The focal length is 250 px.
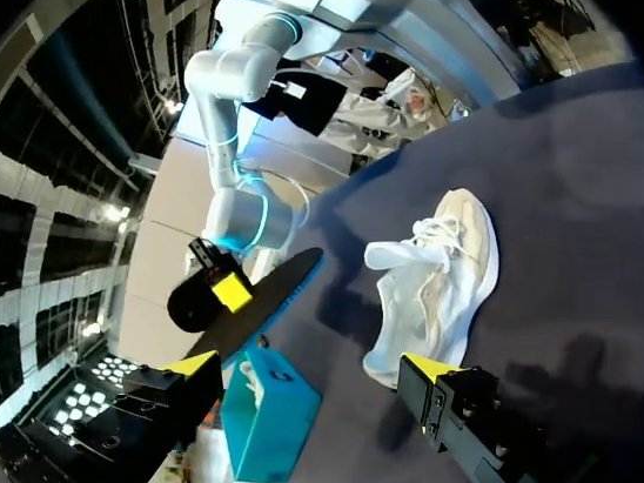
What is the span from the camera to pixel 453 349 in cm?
25.6

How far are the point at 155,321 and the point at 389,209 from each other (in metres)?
2.480

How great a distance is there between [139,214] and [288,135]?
16.130 ft

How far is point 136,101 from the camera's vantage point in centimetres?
330.7

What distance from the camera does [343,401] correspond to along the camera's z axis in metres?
0.419

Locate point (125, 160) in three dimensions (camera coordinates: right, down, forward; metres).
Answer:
(-4.255, -1.911, 3.980)

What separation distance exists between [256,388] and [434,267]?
539mm

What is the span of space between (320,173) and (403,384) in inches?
97.04

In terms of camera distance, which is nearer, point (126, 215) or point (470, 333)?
point (470, 333)

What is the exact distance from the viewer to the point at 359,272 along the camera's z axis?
1.871ft

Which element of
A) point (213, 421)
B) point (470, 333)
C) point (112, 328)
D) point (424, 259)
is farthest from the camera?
point (112, 328)

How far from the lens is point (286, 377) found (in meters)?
0.544

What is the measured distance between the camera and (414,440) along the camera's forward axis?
0.823 feet

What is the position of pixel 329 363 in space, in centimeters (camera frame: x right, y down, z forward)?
(2.0, 27.7, 51.8)

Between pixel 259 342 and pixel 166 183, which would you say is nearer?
pixel 259 342

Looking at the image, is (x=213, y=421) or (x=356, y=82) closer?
(x=356, y=82)

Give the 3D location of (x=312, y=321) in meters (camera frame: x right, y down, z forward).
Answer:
(-0.027, 0.225, 0.676)

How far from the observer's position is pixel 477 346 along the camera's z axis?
0.824 ft

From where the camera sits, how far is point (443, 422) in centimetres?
5.9

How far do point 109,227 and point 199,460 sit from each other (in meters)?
5.787

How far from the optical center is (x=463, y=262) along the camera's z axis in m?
0.267

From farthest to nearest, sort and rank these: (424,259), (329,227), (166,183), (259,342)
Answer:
(166,183) → (259,342) → (329,227) → (424,259)

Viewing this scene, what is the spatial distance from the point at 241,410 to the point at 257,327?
0.823 meters
